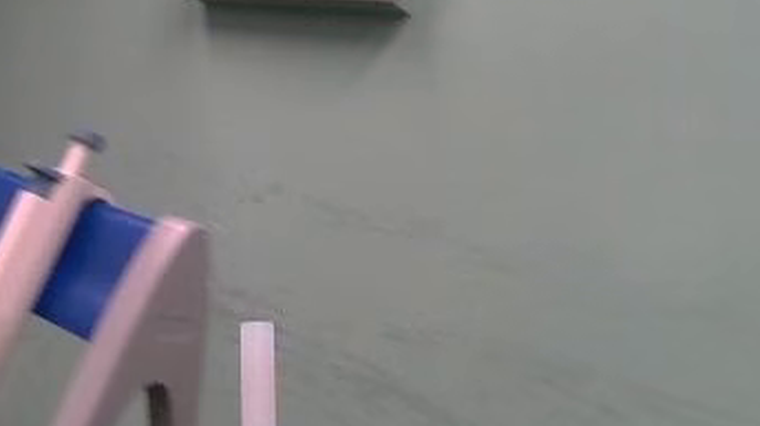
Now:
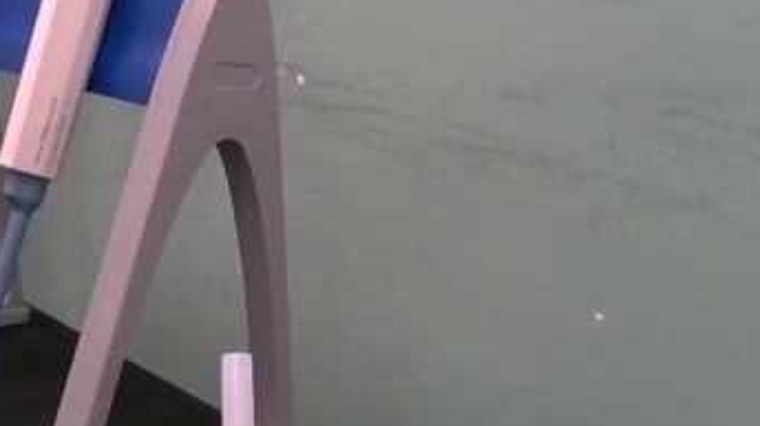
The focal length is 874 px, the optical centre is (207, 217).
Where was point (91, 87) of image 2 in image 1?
[37, 310]
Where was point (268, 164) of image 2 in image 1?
[187, 405]
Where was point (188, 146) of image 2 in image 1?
[122, 388]
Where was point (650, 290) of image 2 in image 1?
out of view
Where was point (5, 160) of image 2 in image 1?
out of view
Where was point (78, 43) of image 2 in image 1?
[33, 271]
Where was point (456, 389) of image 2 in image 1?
out of view
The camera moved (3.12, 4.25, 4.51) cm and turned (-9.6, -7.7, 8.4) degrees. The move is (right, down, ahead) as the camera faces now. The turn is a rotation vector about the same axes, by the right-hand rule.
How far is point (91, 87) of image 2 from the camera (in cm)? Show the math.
Match in image 1: (37, 310)
Lens distortion: small
Corrected for the turn = (37, 310) rotated by (9.6, 7.7, -8.4) degrees = (161, 178)
Parallax in y = 178 - 87 = 91 px
Pixels from centre = 178 - 217 = -39 px
Depth = (focal length * move down - pixels from centre * move ahead) / parallax = (874 * 4.25 - (-39) * 4.51) / 91 = (3714.5 - (-175.89)) / 91 = 3890.39 / 91 = 42.8 cm
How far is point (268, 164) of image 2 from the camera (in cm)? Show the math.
Match in image 1: (187, 405)
Lens distortion: small
Corrected for the turn = (187, 405) rotated by (9.6, 7.7, -8.4) degrees = (321, 249)
Parallax in y = 249 - 164 = 85 px
Pixels from centre = 249 - 217 = 32 px
Depth = (focal length * move down - pixels from centre * move ahead) / parallax = (874 * 4.25 - 32 * 4.51) / 85 = (3714.5 - 144.32) / 85 = 3570.18 / 85 = 42.0 cm
